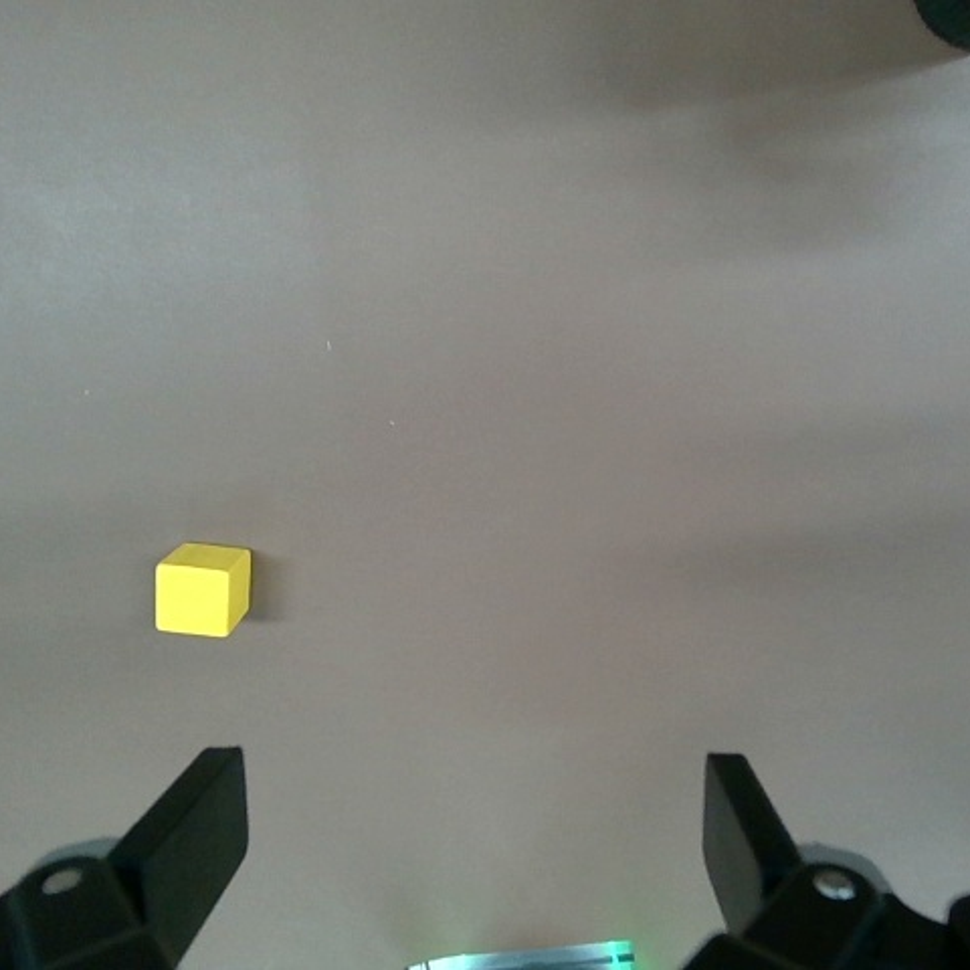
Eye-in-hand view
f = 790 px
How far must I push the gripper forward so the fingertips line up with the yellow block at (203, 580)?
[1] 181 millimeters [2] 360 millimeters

[2] 360 millimeters

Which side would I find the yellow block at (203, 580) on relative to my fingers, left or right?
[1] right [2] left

[2] left

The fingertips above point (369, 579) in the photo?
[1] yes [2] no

[2] no

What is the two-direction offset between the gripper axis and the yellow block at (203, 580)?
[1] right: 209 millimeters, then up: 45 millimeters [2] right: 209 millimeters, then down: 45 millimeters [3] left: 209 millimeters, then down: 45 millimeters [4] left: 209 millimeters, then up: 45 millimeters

[3] left: 209 millimeters, then down: 45 millimeters

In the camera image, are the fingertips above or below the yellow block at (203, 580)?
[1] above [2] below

[2] below

